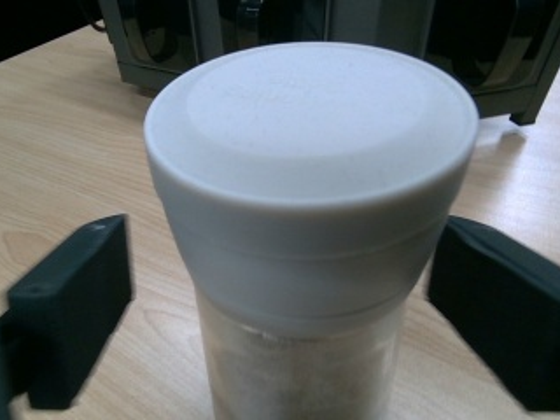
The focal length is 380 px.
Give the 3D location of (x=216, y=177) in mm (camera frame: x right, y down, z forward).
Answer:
(-12, -6, 67)

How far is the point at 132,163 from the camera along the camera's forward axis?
1.043ft

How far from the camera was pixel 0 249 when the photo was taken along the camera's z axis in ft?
0.811

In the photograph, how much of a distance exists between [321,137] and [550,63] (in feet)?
0.960

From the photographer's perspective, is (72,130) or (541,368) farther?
(72,130)

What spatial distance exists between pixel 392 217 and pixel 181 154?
0.040 m

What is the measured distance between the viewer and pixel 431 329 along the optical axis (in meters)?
0.188

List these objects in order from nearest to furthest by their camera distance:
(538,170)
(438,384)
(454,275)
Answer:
1. (454,275)
2. (438,384)
3. (538,170)

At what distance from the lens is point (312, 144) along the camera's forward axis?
74 millimetres

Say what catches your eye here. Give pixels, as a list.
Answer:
- glass spice jar (310, 202)

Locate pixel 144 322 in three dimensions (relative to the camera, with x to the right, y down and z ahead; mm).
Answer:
(-73, 61, 198)

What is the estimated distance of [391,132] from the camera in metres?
0.075

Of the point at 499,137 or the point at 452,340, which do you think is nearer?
the point at 452,340

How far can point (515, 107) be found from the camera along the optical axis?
0.306 meters

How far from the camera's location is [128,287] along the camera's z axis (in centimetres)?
9.1

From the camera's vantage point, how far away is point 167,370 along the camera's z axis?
6.98 inches

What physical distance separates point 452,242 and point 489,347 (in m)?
0.022

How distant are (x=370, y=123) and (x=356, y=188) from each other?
0.020 m
